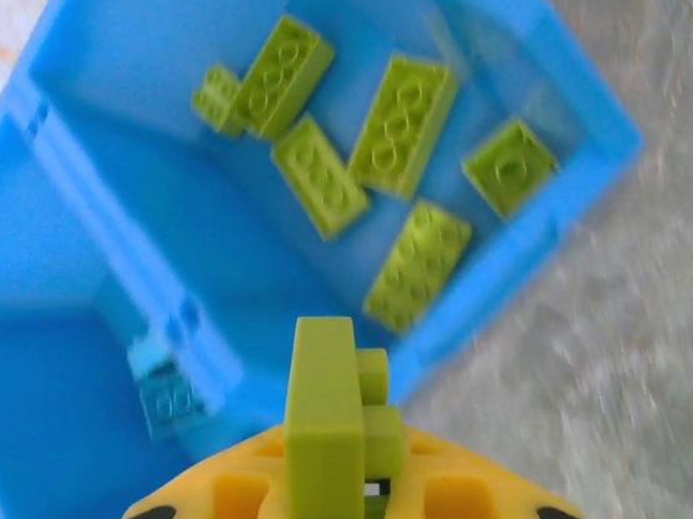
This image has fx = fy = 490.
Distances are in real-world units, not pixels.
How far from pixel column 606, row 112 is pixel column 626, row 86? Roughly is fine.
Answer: 8 cm.
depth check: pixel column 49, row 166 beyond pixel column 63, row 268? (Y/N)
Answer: N.
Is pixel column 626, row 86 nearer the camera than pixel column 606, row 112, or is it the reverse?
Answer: Pixel column 606, row 112.
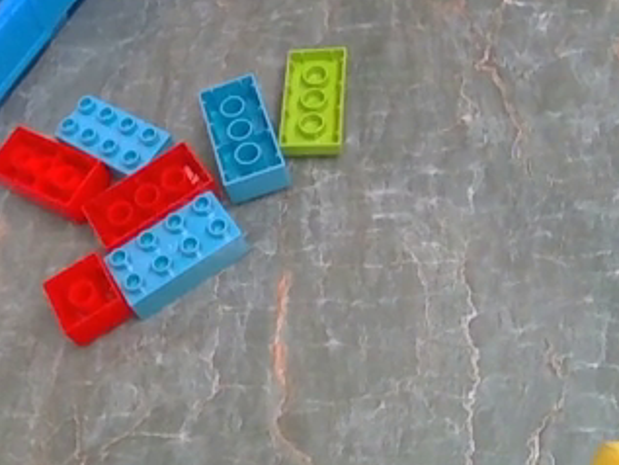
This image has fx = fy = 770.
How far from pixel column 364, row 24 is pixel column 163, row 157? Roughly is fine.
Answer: 14 cm.
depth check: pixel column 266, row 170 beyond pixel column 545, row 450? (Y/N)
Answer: Y.
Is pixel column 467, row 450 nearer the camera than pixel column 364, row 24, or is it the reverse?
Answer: Pixel column 467, row 450.
